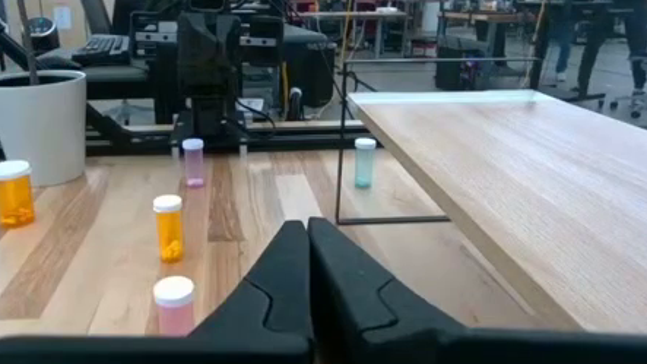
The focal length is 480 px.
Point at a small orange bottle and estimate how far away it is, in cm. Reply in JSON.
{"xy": [8, 173], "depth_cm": 50.8}
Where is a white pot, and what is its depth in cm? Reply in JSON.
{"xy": [37, 113], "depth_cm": 59.4}
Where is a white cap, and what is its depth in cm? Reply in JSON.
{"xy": [173, 290], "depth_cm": 30.9}
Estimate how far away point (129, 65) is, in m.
1.199
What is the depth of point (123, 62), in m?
1.214
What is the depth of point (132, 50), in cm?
120.7
